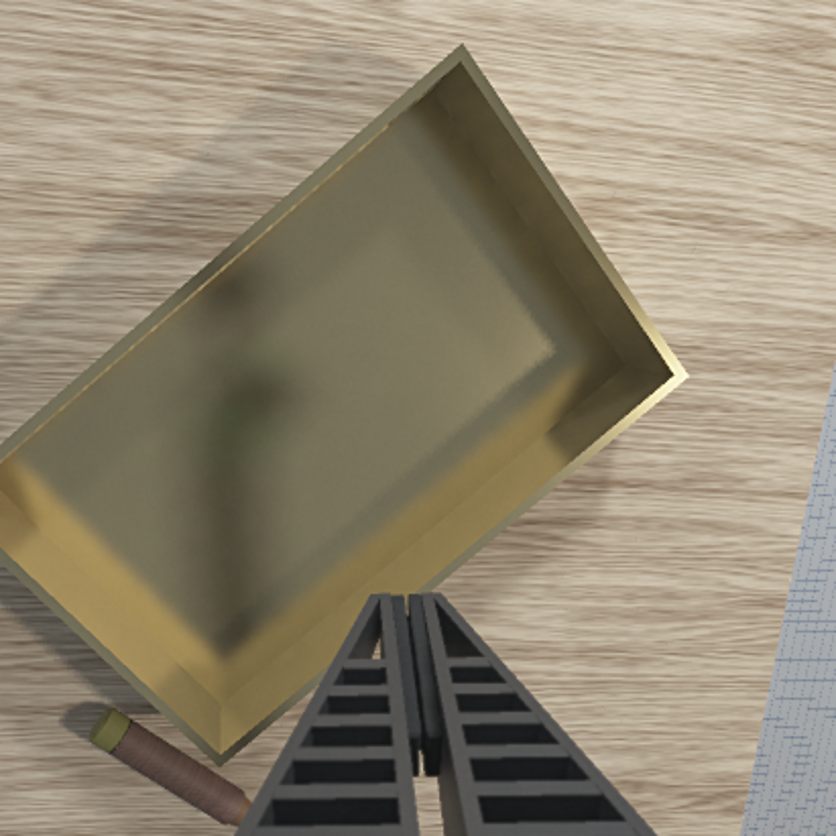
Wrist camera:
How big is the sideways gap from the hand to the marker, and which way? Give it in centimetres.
left 8.0 cm
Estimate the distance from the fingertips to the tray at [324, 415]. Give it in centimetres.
18.4 cm
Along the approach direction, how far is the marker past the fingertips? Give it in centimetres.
12.4 cm
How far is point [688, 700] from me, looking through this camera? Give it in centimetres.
36.7 cm
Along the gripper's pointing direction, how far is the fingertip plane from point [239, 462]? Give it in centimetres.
17.0 cm
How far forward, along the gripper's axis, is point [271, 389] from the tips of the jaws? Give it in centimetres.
17.9 cm
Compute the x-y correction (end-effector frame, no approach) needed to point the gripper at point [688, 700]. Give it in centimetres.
right 15.0 cm and down 18.1 cm
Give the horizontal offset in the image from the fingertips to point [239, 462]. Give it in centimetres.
left 5.0 cm
